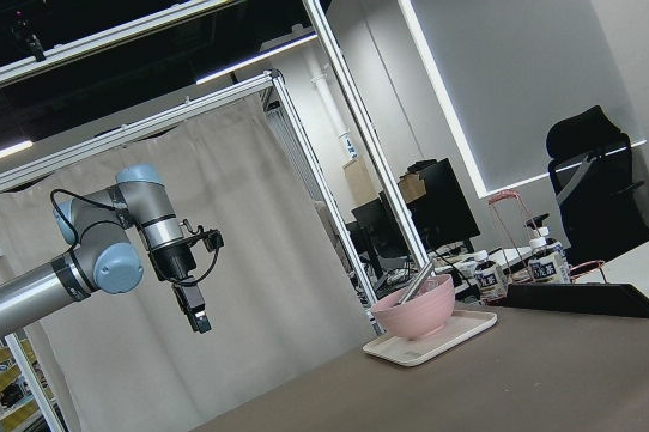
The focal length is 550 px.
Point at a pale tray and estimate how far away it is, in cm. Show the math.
Position in the image: (466, 323)
Opposite edges: (378, 357), (496, 317)
Span in pixels = √((496 - 378)² + (357 - 317)²) = 125 px
True span ≈ 25.3 cm
Depth = focal length × true span / span in pixels = 550 × 25.3 / 125 = 111.3 cm
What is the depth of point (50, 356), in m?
1.898
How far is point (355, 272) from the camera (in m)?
2.067
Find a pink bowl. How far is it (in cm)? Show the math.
Position in the image: (420, 317)
Opposite edges: (380, 325), (454, 298)
Span in pixels = √((454 - 380)² + (325 - 298)²) = 79 px
True span ≈ 16.8 cm
Depth = focal length × true span / span in pixels = 550 × 16.8 / 79 = 117.0 cm
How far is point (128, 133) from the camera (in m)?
1.916
